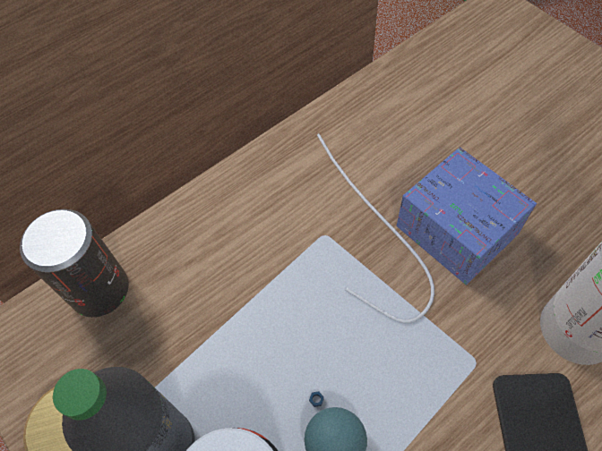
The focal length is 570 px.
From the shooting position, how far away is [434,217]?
58.1cm

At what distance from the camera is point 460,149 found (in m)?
0.622

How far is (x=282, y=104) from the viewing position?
115.0 cm

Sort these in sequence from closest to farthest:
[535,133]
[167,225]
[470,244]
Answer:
1. [470,244]
2. [167,225]
3. [535,133]

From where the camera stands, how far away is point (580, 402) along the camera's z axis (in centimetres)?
54.9

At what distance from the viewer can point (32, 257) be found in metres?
0.513

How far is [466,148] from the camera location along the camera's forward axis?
2.313ft

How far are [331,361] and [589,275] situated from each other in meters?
0.252

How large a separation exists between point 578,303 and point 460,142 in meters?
0.273

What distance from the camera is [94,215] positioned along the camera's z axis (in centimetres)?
100.6

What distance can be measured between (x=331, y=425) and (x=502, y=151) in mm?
401

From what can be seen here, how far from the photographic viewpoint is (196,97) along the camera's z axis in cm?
97.3

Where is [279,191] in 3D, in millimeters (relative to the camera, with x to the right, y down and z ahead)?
(-26, -40, 684)

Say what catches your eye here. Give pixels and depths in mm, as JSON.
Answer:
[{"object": "bottle", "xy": [118, 412], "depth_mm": 390}, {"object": "ball", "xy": [335, 431], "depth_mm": 490}, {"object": "box", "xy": [463, 214], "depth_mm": 582}]

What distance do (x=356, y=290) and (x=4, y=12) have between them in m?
0.517

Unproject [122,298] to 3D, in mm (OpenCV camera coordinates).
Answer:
(-192, 78, 612)

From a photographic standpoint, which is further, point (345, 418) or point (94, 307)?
point (94, 307)

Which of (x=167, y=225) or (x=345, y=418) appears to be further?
(x=167, y=225)
